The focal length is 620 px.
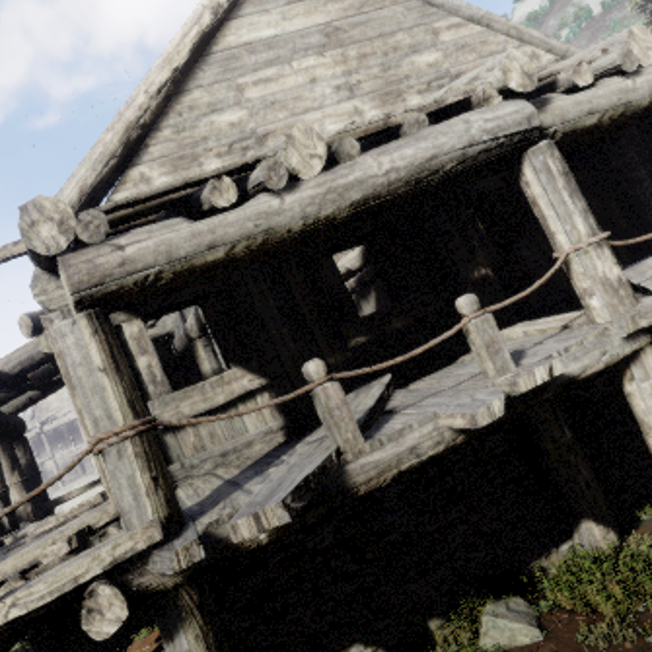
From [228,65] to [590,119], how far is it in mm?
4359

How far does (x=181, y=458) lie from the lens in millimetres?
6612

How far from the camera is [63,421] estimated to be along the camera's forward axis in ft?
150

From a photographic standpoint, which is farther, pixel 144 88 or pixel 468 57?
pixel 468 57

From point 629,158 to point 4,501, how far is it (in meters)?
11.3

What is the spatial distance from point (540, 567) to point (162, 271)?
18.6 feet

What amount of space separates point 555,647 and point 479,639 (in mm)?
832

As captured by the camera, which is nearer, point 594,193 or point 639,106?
point 639,106

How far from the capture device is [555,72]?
6.93 metres

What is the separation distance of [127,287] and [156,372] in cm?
216

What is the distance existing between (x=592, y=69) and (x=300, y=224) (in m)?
4.00

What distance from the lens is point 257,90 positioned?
825cm

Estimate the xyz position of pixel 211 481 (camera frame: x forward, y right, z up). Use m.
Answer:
(6.05, -1.16, -1.57)

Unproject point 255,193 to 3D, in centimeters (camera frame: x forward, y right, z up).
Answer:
(551, -63, 113)

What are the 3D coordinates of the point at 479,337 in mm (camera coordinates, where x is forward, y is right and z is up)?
(5415, 1290, -120)

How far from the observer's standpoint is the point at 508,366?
540 centimetres

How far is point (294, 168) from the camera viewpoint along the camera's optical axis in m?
5.46

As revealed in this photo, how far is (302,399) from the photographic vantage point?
7133 millimetres

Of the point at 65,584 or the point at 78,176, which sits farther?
the point at 78,176

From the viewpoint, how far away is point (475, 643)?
258 inches

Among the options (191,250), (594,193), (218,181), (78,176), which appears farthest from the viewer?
(594,193)

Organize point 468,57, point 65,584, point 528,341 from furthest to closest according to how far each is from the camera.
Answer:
point 468,57
point 528,341
point 65,584

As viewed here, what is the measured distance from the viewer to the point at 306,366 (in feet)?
16.3
